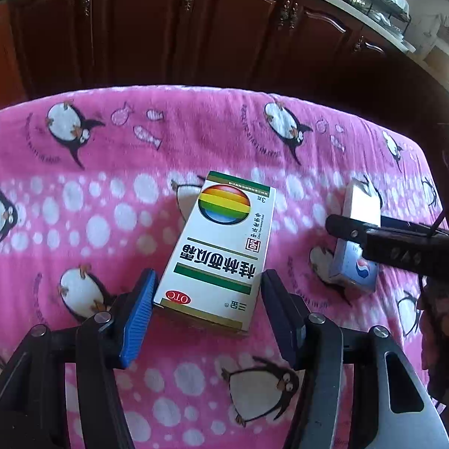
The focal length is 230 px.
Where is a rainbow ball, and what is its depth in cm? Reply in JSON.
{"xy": [223, 204], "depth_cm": 13.7}
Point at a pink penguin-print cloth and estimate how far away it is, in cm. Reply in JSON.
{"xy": [37, 195], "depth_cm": 15.3}
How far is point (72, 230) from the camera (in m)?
0.15
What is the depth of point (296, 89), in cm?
102.6
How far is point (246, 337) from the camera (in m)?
0.14
